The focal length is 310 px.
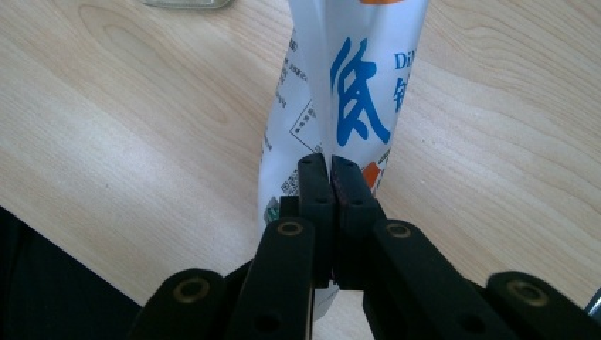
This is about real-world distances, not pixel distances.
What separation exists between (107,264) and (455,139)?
0.25 meters

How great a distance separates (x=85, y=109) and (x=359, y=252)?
0.695ft

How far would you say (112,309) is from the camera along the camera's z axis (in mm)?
221

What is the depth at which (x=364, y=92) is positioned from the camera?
117 mm

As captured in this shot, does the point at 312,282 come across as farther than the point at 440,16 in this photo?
No

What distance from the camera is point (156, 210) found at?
0.21 meters

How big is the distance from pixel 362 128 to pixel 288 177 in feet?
0.13

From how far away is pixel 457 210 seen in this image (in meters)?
0.21

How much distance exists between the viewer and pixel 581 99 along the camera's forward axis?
21.2cm

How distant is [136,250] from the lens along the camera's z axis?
0.676ft

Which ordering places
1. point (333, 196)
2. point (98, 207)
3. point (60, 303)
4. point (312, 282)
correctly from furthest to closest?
1. point (60, 303)
2. point (98, 207)
3. point (333, 196)
4. point (312, 282)

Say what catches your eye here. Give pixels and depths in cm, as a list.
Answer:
- pouch (355, 78): 11.4 cm

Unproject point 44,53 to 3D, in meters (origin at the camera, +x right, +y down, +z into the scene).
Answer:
(-0.171, -0.078, 0.205)

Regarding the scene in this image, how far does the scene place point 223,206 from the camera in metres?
0.21

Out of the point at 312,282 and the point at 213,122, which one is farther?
the point at 213,122

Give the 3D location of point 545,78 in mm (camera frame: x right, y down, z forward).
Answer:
(170, -63, 212)

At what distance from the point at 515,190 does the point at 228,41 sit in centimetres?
22.1

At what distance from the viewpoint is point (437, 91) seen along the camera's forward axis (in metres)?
0.21
